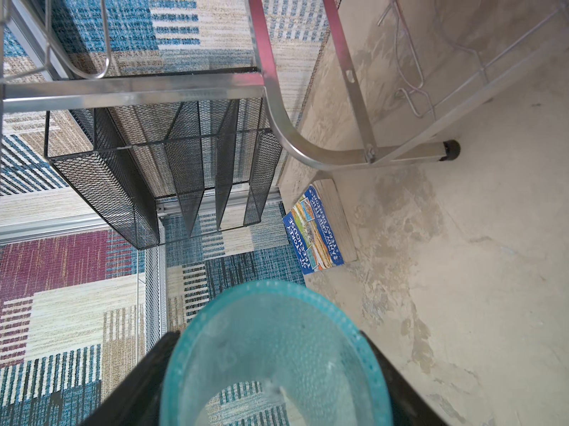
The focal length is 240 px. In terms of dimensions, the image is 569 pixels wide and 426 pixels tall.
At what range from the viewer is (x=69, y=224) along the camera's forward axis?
0.591m

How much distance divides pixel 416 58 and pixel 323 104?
0.594ft

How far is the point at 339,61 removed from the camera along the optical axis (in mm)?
203

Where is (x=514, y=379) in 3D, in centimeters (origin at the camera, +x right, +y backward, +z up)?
(17.5, -20.2, -12.0)

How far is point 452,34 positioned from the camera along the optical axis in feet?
0.666

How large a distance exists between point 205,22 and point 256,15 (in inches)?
7.40

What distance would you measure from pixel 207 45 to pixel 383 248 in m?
0.373

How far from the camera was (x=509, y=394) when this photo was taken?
20.7 centimetres

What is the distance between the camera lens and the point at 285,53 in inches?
15.61

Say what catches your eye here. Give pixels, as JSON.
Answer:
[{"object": "teal cup", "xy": [273, 350]}]

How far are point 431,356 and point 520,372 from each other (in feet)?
0.279

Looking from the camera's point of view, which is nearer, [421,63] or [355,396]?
[355,396]

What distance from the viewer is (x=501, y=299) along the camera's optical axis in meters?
0.201

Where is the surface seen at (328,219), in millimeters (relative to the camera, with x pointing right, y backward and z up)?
(67, -382, -10)

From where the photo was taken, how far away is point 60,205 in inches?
21.14

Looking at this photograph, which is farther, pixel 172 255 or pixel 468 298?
pixel 172 255

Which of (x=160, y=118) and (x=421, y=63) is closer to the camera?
(x=421, y=63)

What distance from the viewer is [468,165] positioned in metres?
0.208
